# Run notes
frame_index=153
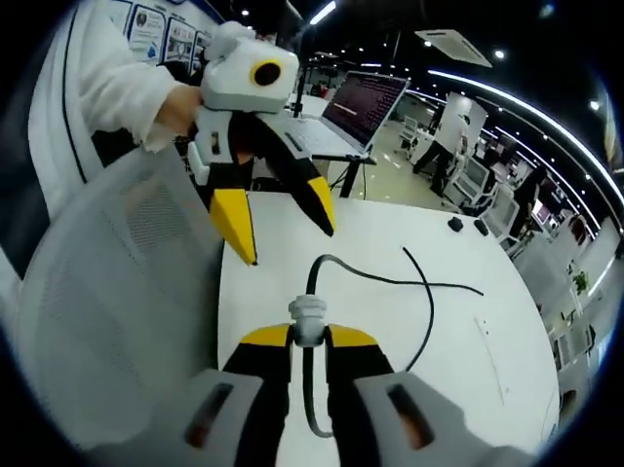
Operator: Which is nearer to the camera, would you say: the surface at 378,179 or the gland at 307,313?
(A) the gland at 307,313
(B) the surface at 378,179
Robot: (A) the gland at 307,313
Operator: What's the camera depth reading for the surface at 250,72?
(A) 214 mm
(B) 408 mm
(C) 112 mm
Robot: (C) 112 mm
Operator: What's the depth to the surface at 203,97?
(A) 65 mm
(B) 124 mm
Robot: (B) 124 mm
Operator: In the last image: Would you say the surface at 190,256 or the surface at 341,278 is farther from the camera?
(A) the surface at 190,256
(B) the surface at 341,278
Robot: (B) the surface at 341,278
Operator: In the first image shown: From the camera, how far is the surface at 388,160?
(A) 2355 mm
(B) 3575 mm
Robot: (B) 3575 mm
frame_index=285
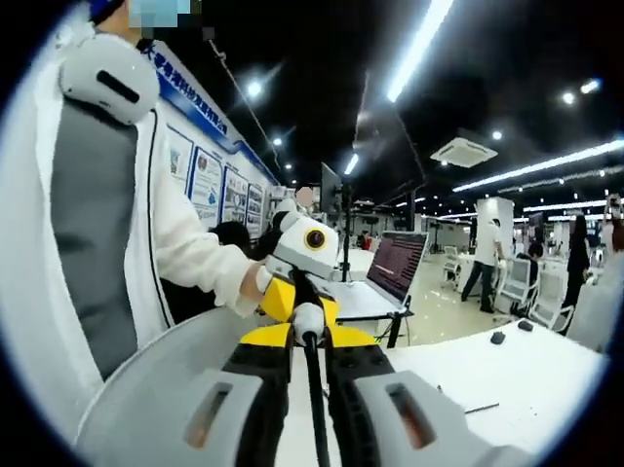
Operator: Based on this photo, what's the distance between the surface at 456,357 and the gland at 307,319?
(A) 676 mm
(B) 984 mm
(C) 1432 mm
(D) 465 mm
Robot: (A) 676 mm
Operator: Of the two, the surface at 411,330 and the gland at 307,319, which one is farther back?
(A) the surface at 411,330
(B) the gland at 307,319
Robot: (A) the surface at 411,330
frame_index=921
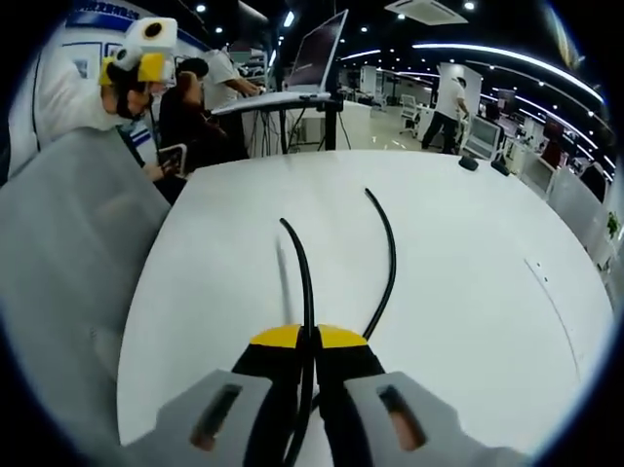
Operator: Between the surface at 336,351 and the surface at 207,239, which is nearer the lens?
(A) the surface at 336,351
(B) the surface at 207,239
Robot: (A) the surface at 336,351
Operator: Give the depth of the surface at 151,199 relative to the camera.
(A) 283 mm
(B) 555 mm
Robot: (A) 283 mm
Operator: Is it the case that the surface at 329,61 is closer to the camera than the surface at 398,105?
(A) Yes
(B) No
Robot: (A) Yes
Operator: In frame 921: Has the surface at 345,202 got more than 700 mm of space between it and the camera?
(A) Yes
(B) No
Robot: (B) No
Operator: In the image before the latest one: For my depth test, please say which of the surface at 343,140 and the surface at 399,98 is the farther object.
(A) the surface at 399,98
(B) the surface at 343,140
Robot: (B) the surface at 343,140
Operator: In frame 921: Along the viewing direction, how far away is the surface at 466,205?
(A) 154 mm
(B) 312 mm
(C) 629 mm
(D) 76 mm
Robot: (B) 312 mm
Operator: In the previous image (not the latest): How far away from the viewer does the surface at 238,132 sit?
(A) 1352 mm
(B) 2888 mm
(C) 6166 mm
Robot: (B) 2888 mm
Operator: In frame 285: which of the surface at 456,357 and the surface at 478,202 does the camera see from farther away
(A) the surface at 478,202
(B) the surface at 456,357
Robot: (A) the surface at 478,202
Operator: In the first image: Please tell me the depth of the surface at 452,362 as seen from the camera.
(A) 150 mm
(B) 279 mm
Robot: (B) 279 mm
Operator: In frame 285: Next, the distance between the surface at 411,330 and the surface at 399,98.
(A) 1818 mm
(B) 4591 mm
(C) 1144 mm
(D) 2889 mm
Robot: (D) 2889 mm
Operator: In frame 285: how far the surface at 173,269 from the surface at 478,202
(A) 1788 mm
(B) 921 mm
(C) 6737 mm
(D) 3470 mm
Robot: (C) 6737 mm
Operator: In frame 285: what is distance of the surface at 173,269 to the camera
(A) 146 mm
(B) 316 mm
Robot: (B) 316 mm
